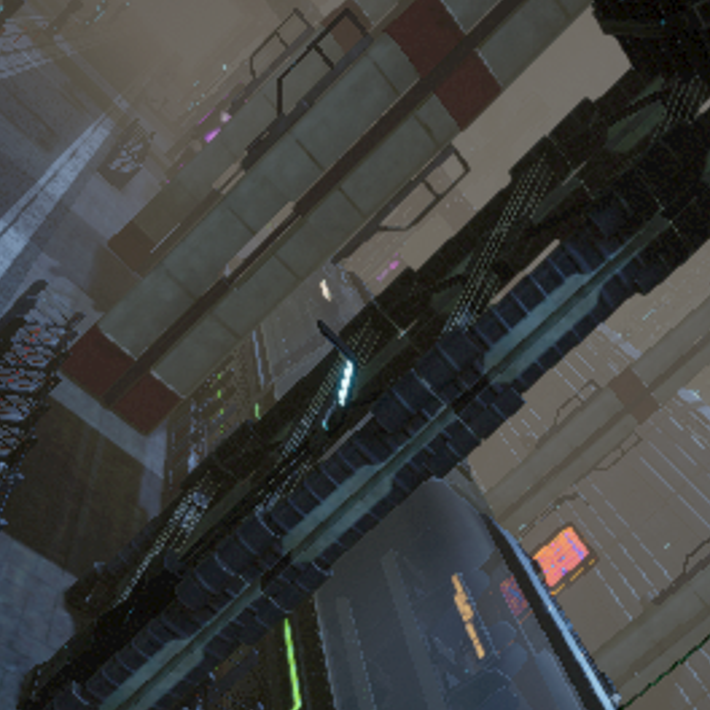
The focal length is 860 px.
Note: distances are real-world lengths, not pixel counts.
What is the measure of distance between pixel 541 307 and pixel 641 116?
3.83 meters

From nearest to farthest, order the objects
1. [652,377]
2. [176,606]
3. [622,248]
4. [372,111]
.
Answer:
[622,248] → [176,606] → [372,111] → [652,377]

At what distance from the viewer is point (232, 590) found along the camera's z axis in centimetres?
969

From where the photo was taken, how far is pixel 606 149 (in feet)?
37.8

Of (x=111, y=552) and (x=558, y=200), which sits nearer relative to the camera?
(x=558, y=200)

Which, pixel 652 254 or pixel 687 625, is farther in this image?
pixel 687 625

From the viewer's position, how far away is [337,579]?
48.5 ft

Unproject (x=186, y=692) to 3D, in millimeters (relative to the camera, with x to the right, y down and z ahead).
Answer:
(-1997, 4045, 10103)

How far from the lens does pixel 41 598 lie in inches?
478

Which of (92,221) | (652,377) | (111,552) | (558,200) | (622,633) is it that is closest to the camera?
(558,200)

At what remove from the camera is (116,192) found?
36267 mm

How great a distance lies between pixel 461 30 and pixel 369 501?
11.2 m

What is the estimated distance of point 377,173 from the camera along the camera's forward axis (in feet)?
60.1

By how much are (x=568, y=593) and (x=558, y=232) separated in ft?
123

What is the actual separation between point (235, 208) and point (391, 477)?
9.94 m

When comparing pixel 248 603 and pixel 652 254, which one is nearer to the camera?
pixel 652 254

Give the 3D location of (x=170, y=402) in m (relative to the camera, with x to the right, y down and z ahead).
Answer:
(-3.74, 1.17, 19.18)

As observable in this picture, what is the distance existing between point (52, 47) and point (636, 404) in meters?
35.3

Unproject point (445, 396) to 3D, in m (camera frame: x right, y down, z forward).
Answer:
(1.00, 0.49, 9.30)

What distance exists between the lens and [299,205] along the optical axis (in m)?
18.3

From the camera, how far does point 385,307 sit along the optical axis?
11.6 meters

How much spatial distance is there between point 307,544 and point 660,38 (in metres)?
6.46

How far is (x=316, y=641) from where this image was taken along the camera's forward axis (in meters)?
12.6
